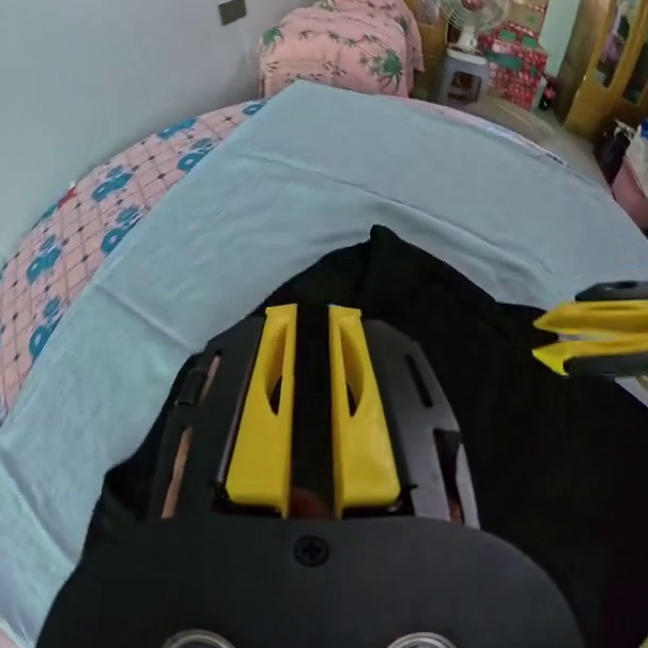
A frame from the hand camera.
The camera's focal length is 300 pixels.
more remote of the spot at pixel [85, 129] and the spot at pixel [505, 306]:
The spot at pixel [85, 129].
further back: the spot at pixel [86, 238] or the spot at pixel [111, 294]:
The spot at pixel [86, 238].
depth of the spot at pixel [129, 173]:
58.7cm.
the spot at pixel [446, 98] depth from viewpoint:
194.4cm.
the spot at pixel [524, 543] observed depth:
24.2cm.
